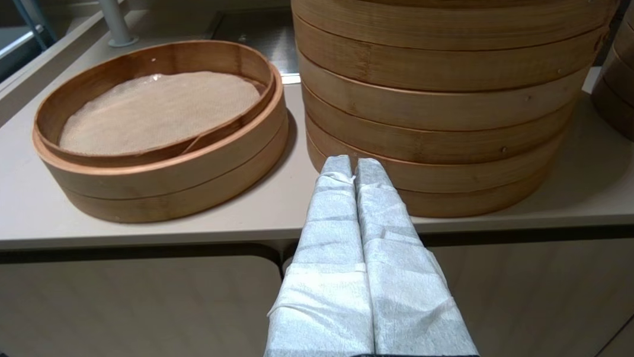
Query: I need the actual distance from the surface at <313, 49> to the surface at <221, 73>, not the on-screen one.
Result: about 25.1 centimetres
Query: Tell me the distance from the camera to the surface at <313, 49>.
Result: about 31.3 centimetres
Query: Which is farther away in this picture, the surface at <308, 96> or the surface at <221, 73>?
Result: the surface at <221, 73>
Query: Tell me the distance from the viewpoint to the surface at <498, 21>.
Result: about 24.0 centimetres
